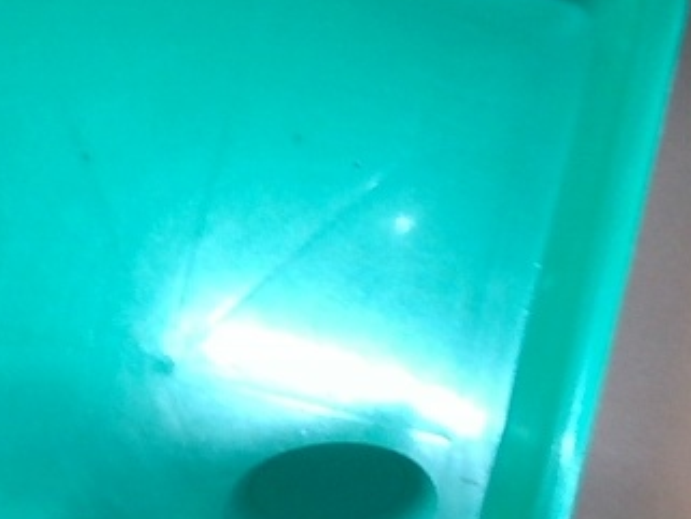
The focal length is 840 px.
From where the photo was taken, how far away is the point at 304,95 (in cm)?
27.1

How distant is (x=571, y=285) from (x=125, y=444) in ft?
0.466

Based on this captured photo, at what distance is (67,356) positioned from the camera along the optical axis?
255mm

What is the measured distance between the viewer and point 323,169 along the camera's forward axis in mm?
266

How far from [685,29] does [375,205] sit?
0.118 m

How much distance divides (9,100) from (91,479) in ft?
0.393

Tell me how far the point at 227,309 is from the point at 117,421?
0.047 metres

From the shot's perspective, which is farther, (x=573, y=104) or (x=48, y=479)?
(x=573, y=104)

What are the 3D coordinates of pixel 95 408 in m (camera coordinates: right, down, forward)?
(-0.075, 0.045, 0.252)

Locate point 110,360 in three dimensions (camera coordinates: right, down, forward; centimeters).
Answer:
(-7.1, 3.1, 25.5)

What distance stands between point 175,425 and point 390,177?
10.1 cm

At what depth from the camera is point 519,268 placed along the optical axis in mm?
260

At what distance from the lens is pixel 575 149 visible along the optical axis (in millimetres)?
266

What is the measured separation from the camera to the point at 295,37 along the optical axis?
0.275 metres

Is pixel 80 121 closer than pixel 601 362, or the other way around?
pixel 601 362

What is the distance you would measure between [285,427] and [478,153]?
105 millimetres

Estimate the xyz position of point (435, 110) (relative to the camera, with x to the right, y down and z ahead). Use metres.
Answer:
(0.029, -0.047, 0.270)

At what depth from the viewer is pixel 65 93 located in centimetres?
27.1

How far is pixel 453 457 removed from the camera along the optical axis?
0.816ft

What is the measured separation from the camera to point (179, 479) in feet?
0.812
